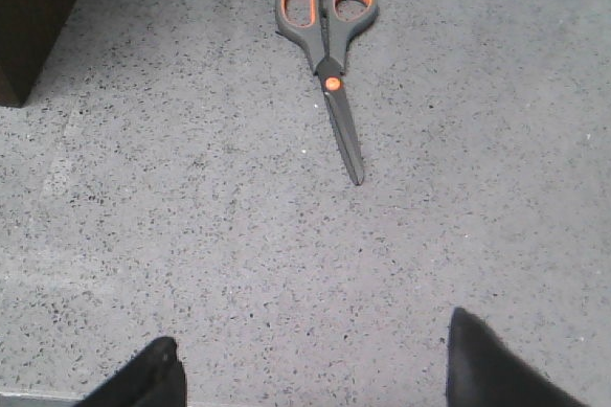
Quick one: lateral offset from the jaws to the scissors @ <325, 38>? Reply in plain English.
Answer: In the left-right direction, the scissors @ <325, 38> is displaced from the claw by 0.7 cm right.
Give the depth of the scissors @ <325, 38> relative to the camera. Reply in plain English.
Answer: The scissors @ <325, 38> sits 37.9 cm from the camera.
